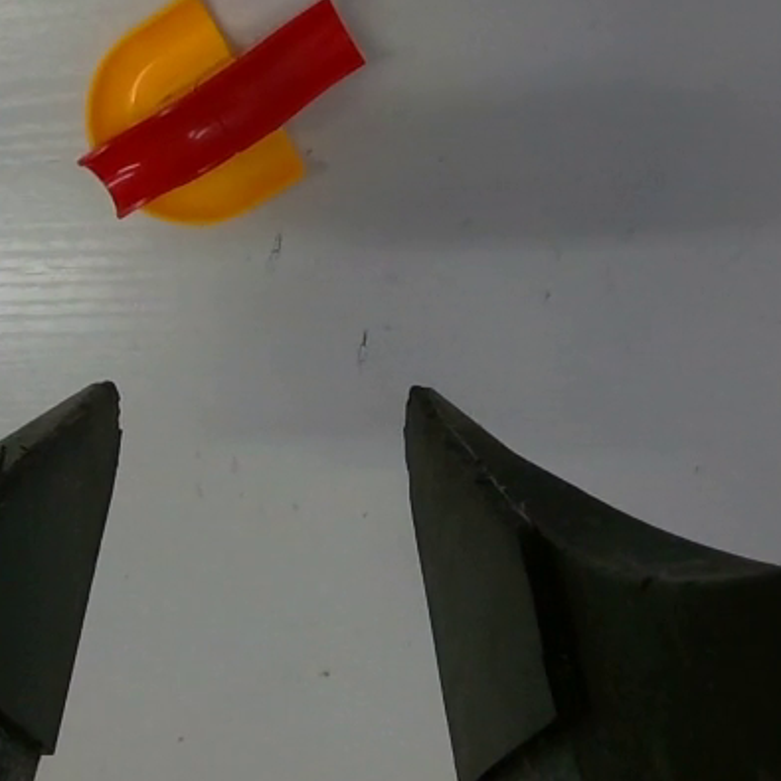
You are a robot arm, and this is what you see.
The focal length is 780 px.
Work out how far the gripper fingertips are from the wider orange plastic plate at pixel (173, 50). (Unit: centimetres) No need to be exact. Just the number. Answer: 8
